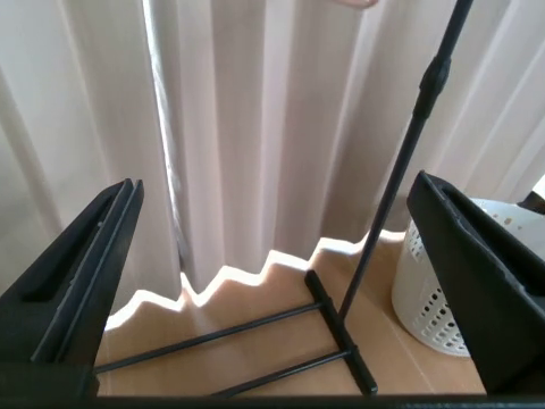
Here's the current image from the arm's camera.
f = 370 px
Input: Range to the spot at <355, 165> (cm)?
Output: 113.1
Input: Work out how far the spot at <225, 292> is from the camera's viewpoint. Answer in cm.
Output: 123.2
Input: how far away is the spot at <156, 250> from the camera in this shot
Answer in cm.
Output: 100.2
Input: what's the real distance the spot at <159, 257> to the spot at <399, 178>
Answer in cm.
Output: 66.2
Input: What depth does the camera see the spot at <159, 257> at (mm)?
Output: 1022
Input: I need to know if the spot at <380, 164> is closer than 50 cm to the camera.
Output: no
